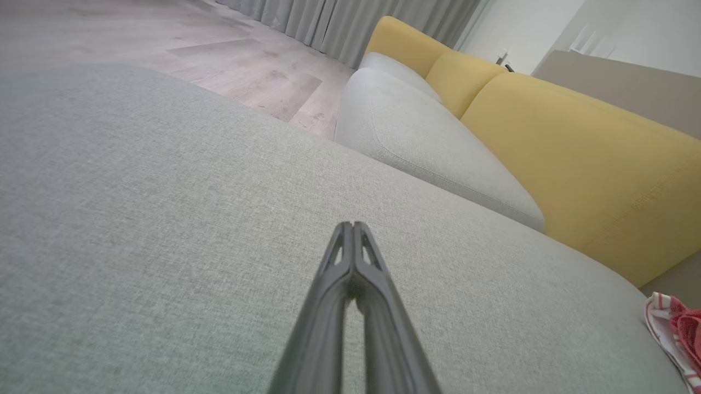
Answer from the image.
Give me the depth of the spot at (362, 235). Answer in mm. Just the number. 95
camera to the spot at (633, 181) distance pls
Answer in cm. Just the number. 59.8
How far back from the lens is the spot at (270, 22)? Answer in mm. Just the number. 3106
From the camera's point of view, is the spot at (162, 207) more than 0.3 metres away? no
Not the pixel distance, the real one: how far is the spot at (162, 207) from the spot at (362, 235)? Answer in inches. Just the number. 5.8
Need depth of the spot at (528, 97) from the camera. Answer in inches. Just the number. 42.4
